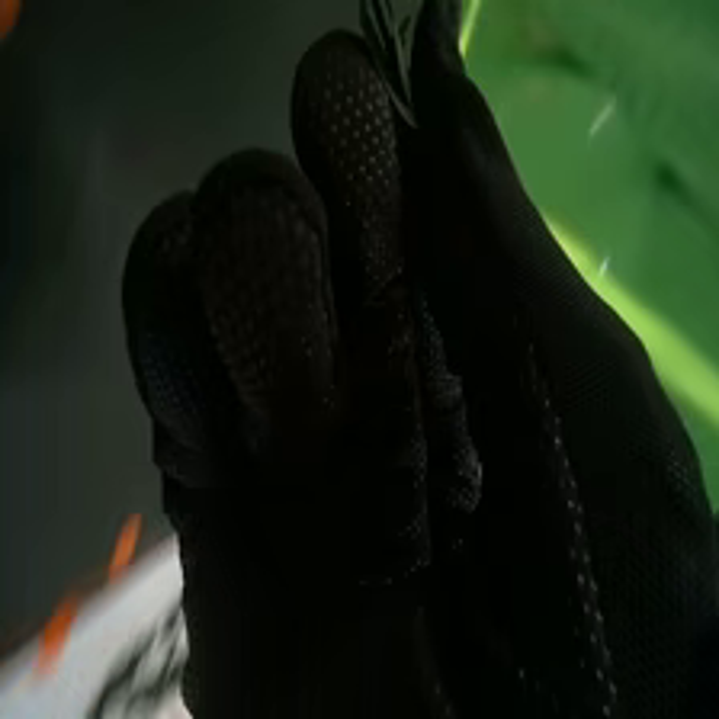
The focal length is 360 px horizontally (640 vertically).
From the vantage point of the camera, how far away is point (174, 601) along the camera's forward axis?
22.5cm

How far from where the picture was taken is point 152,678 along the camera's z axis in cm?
22.4

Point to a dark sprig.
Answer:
(386, 49)

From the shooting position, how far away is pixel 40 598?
0.131 m

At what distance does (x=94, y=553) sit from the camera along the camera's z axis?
0.149m

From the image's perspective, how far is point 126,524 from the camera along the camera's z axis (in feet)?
0.536
